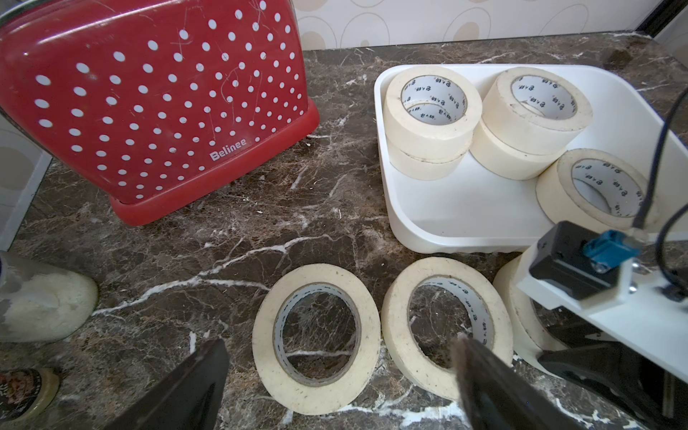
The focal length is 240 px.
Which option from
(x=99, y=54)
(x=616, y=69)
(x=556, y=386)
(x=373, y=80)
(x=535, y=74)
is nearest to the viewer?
(x=99, y=54)

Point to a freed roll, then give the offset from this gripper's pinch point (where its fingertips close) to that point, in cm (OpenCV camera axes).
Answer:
(264, 335), offset (-6.9, 5.0, 12.0)

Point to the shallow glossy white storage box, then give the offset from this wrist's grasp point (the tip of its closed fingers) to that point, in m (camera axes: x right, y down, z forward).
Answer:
(465, 201), offset (0.165, -0.067, 0.228)

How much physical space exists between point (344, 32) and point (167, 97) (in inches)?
15.77

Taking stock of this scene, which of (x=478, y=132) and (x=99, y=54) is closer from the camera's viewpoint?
(x=99, y=54)

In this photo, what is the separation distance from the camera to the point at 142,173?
245 mm

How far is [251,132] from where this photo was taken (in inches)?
11.38

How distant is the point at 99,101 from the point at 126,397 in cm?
24.5

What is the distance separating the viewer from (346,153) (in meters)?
0.36

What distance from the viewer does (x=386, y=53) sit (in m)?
0.47

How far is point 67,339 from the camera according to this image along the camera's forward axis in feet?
0.80

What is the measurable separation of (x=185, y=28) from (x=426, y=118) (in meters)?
0.30

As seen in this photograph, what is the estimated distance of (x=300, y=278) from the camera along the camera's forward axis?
0.24m

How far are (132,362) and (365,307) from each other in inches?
9.22

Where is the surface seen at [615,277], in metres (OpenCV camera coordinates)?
(0.152, 0.032, 0.134)

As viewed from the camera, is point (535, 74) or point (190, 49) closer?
point (190, 49)

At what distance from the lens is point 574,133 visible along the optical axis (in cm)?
28.0

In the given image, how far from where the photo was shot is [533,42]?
0.50 metres

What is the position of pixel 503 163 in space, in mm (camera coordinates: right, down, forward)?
(215, -63, 321)
